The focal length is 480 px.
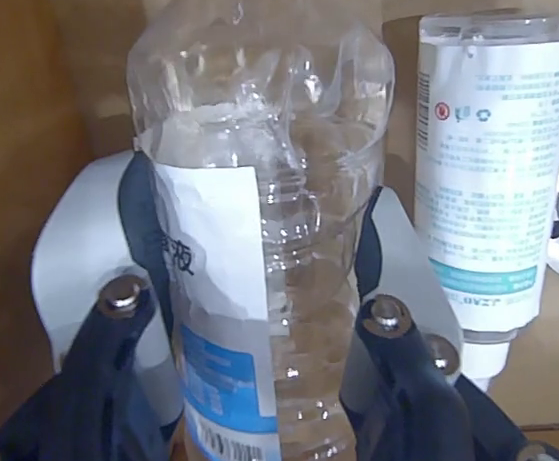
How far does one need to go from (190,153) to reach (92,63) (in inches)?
4.00

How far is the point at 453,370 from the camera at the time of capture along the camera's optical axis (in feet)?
0.28

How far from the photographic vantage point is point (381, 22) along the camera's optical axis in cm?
15.5

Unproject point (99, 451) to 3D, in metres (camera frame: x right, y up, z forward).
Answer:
(-0.025, -0.031, 0.068)

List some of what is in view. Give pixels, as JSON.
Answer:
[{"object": "clear water bottle", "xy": [251, 87]}]

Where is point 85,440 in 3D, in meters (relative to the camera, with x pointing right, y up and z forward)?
(-0.028, -0.030, 0.069)

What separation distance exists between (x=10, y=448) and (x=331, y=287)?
6.9cm

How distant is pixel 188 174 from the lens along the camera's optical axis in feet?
0.31

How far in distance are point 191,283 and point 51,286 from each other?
0.096 feet

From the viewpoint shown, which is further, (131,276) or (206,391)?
(206,391)

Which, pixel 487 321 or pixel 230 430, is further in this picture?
pixel 487 321

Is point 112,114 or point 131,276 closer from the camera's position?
point 131,276

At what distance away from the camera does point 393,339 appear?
0.09 metres

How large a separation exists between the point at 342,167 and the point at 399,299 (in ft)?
0.10

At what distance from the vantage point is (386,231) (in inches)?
4.40

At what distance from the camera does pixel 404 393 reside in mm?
76

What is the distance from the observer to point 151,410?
0.09 metres

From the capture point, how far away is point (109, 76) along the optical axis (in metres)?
0.17
